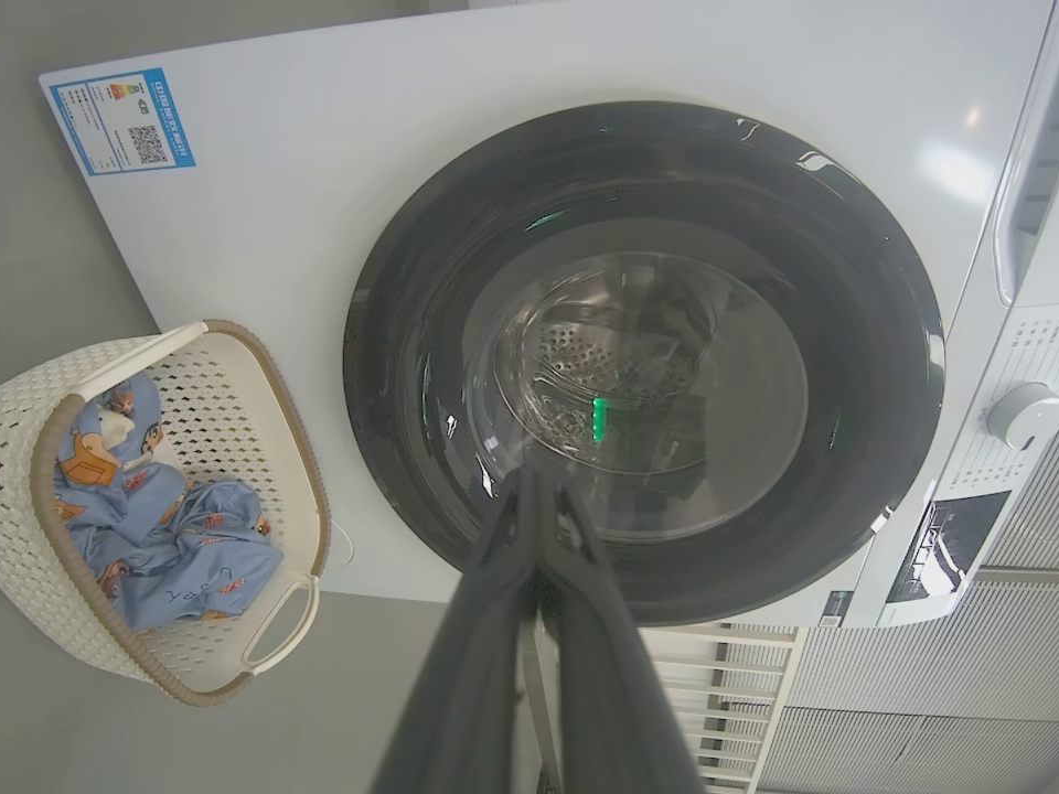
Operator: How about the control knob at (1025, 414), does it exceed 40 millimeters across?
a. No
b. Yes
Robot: b. Yes
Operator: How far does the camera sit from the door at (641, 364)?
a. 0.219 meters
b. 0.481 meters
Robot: b. 0.481 meters
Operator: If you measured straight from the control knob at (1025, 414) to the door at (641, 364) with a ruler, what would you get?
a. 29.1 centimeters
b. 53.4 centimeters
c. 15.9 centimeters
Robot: a. 29.1 centimeters
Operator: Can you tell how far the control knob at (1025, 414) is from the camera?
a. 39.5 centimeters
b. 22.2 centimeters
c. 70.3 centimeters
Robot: a. 39.5 centimeters
